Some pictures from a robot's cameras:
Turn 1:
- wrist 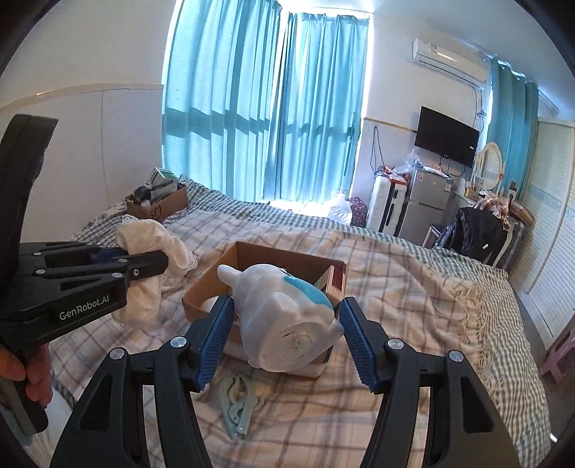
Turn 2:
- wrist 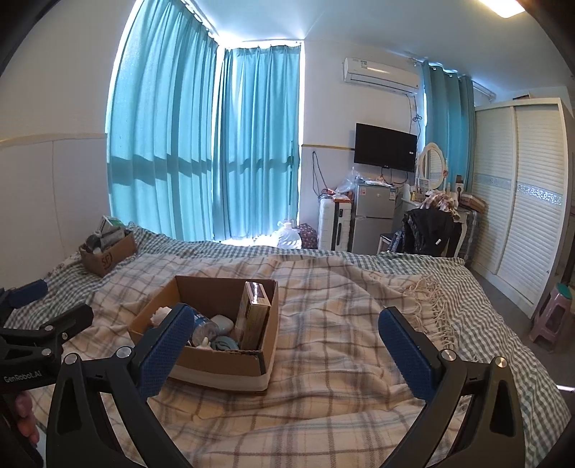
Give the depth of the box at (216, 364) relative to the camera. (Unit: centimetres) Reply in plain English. The range from the camera to the box at (216, 364) is 25.0 cm.
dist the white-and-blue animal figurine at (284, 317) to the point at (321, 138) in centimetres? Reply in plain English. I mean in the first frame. The point at (321, 138) lies at a distance from the white-and-blue animal figurine at (284, 317) of about 245.2 cm.
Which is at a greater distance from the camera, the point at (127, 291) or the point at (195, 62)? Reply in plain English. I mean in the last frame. Of the two, the point at (127, 291) and the point at (195, 62), the farther is the point at (195, 62).
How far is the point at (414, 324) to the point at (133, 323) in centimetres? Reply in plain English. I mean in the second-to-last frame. Straight-line distance, the point at (414, 324) to the point at (133, 323): 46.0 cm.
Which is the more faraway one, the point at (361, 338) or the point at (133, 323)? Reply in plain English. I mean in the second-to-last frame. Of the point at (361, 338) and the point at (133, 323), the one with the larger depth is the point at (133, 323).
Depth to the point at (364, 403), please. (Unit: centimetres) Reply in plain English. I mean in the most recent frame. The photo places the point at (364, 403) at a depth of 26.5 cm.
